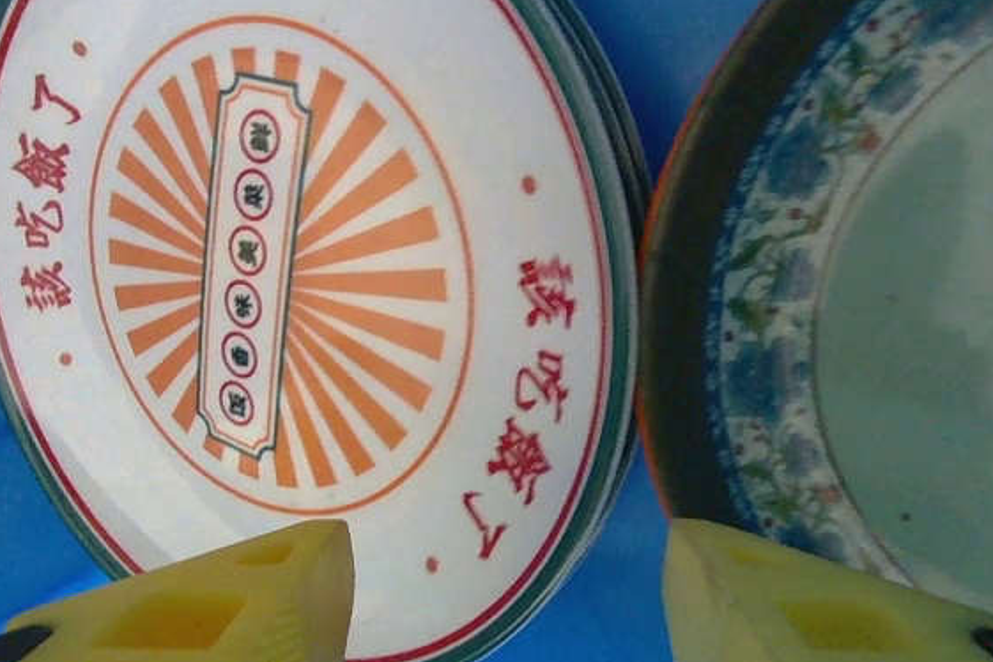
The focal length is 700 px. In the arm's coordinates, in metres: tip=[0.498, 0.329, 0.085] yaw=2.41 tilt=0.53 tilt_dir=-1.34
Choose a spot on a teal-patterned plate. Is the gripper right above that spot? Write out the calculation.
Teal-patterned plate: at (892, 323)
Where the gripper would land: (586, 469)
Error right in the image ≈ 0.045 m
Error up in the image ≈ 0.029 m
Image right, in the arm's axes = (cos(yaw), sin(yaw)) = (cos(2.41), sin(2.41)) = (-0.744, 0.668)
Image up, in the arm's axes = (-sin(yaw), cos(yaw)) = (-0.668, -0.744)
Move = error right · image right + error up · image up = 0.045 · (-0.744, 0.668) + 0.029 · (-0.668, -0.744) = (-0.053, 0.008) m
New position = tip + move = (0.498, 0.329) + (-0.053, 0.008) = (0.445, 0.337) m
Distance to move = √((-0.053)² + 0.008²) = 0.054 m
Lined up (within 0.02 m)? 0.054 ≥ 0.02, so no
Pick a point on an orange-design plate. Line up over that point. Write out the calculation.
Orange-design plate: at (291, 271)
Where the gripper would land: (586, 469)
Error right in the image ≈ -0.070 m
Error up in the image ≈ 0.030 m
Image right, in the arm's axes = (cos(yaw), sin(yaw)) = (cos(2.41), sin(2.41)) = (-0.744, 0.668)
Image up, in the arm's axes = (-sin(yaw), cos(yaw)) = (-0.668, -0.744)
Move = error right · image right + error up · image up = -0.070 · (-0.744, 0.668) + 0.030 · (-0.668, -0.744) = (0.032, -0.069) m
New position = tip + move = (0.498, 0.329) + (0.032, -0.069) = (0.530, 0.260) m
Distance to move = √(0.032² + (-0.069)²) = 0.076 m
Lined up to begin with (within 0.02 m)? 0.076 ≥ 0.02, so no
